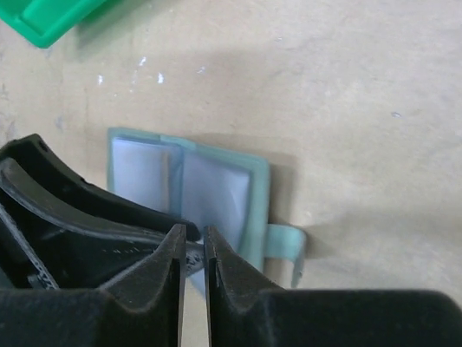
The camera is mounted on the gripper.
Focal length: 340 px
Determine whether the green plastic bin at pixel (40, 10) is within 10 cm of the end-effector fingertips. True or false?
False.
